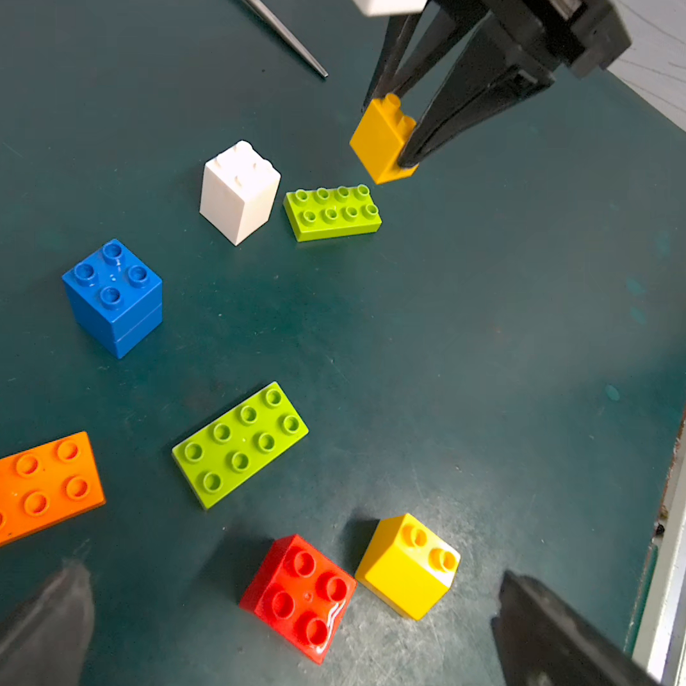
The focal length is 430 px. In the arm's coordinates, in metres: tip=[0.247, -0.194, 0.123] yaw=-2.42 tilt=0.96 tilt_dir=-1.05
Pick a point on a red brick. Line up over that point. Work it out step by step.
Red brick: pixel (298, 596)
Spot straight below the gripper: (230, 596)
Offset right in the picture ≈ 0.021 m
Offset up in the picture ≈ 0.000 m
Picture right, in the arm's axes = (cos(yaw), sin(yaw)) = (cos(-2.42), sin(-2.42)) = (-0.751, -0.661)
Picture up, in the arm's axes = (-sin(yaw), cos(yaw)) = (0.661, -0.751)
Move = offset right × picture right + offset up × picture up = 0.021 × (-0.751, -0.661) + 0.000 × (0.661, -0.751) = (-0.016, -0.014) m
Goal = tip + move = (0.247, -0.194) + (-0.016, -0.014) = (0.231, -0.208) m
Length of the move = √((-0.016)² + (-0.014)²) = 0.021 m
Lined up to begin with (within 0.02 m)? 0.021 ≥ 0.02, so no
